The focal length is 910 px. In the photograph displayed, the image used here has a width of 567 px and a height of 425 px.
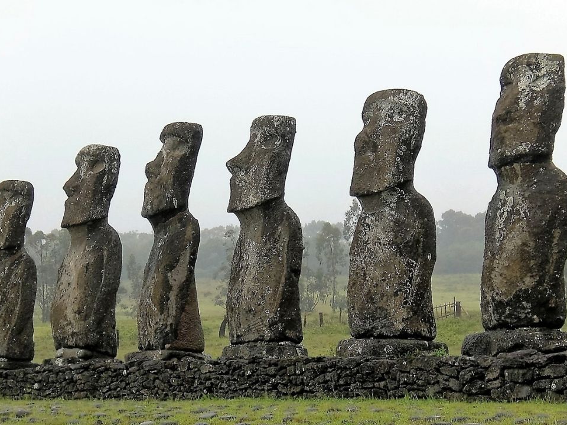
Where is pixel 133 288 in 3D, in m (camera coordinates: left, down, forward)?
(11.05, 5.61, 66.96)

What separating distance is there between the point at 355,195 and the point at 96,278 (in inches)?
206

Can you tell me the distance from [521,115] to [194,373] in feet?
19.0

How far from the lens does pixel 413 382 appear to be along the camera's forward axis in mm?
11165

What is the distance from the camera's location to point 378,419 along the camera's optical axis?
378 inches

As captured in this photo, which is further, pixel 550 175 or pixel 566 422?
pixel 550 175

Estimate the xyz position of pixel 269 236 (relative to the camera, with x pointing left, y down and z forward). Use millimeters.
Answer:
(218, 359, 13696)

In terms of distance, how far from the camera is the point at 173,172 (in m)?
15.0

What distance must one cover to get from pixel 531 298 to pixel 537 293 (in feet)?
0.31

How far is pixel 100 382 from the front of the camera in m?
14.2

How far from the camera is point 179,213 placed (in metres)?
15.0

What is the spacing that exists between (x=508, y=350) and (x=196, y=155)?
6574mm

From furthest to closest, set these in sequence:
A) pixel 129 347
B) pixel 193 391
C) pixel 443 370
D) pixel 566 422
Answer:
pixel 129 347
pixel 193 391
pixel 443 370
pixel 566 422

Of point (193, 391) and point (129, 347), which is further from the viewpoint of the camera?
point (129, 347)

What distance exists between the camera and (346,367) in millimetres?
11747

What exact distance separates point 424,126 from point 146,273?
207 inches

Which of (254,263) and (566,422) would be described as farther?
(254,263)

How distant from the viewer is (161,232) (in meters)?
15.1

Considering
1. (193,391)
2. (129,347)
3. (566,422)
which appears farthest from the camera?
(129,347)

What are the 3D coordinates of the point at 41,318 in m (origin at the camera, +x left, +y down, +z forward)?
(17.58, 7.69, 65.54)

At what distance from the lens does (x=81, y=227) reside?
16.0m

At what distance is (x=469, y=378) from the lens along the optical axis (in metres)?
10.7

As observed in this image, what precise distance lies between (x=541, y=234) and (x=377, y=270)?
2279mm
